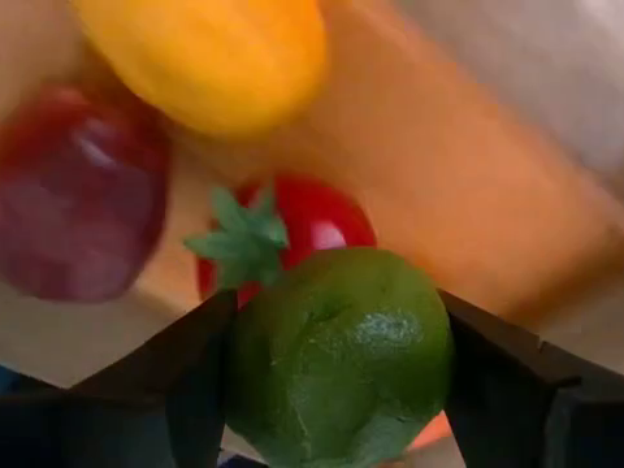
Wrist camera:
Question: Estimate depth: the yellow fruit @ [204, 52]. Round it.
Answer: about 4 in

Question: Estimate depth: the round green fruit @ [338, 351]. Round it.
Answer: about 3 in

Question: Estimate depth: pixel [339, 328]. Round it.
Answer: about 3 in

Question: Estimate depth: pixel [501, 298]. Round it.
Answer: about 9 in

